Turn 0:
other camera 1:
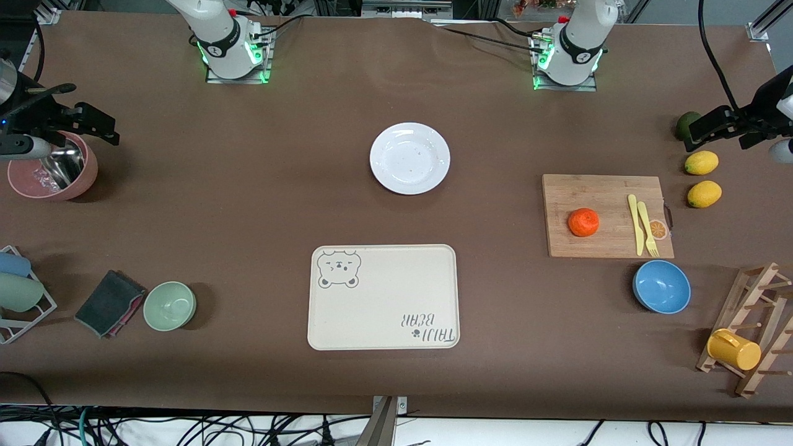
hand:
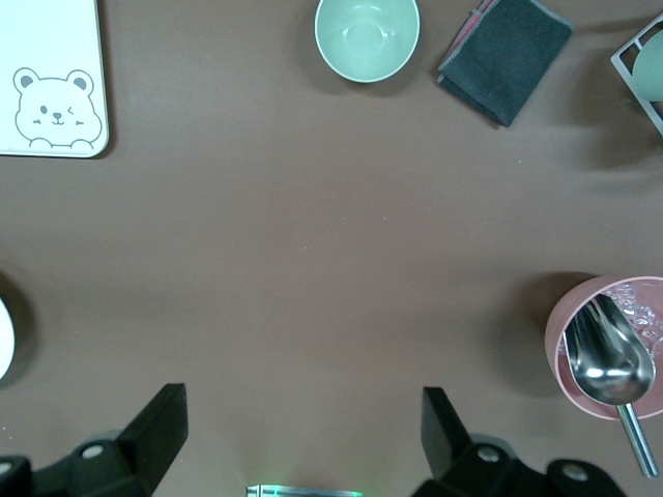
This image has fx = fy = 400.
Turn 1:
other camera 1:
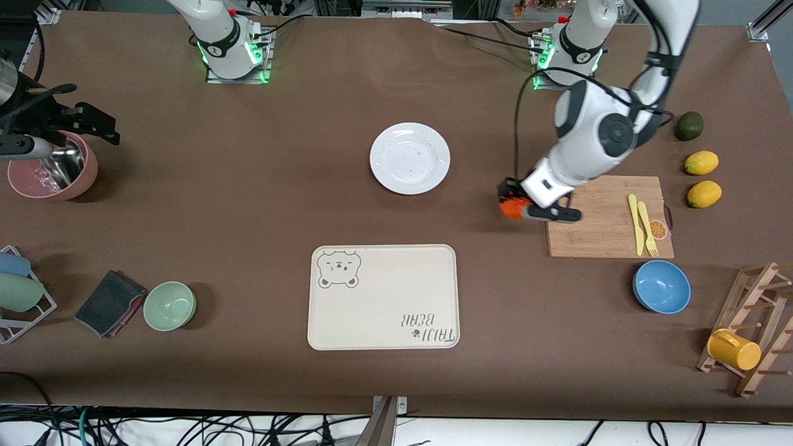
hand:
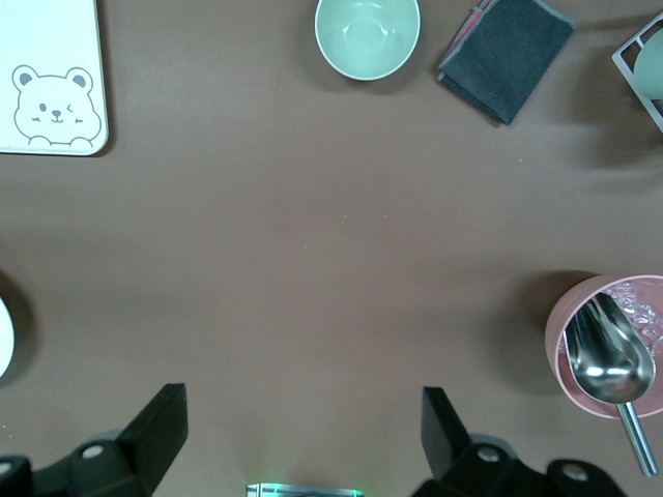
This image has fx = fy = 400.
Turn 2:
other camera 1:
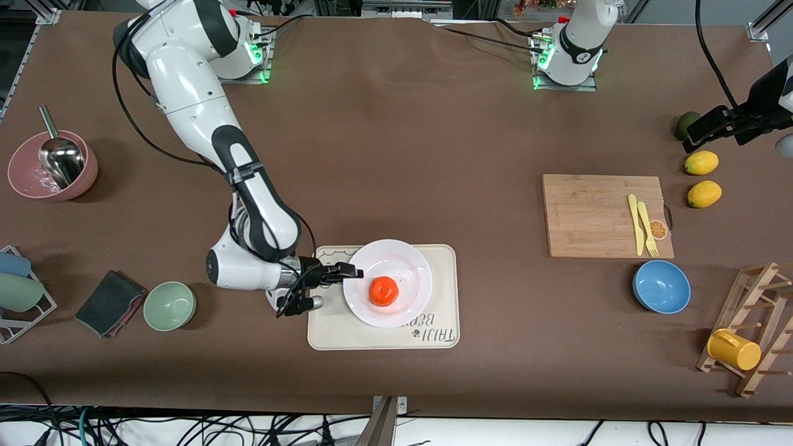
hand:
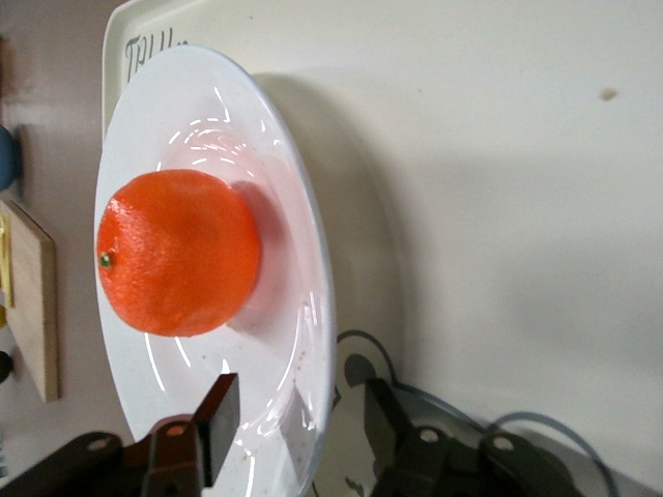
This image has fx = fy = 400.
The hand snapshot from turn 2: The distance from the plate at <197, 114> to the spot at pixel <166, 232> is 0.06 m.
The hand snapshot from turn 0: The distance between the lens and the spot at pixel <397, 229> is 0.55 m.
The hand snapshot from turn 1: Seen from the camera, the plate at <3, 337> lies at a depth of 0.56 m.
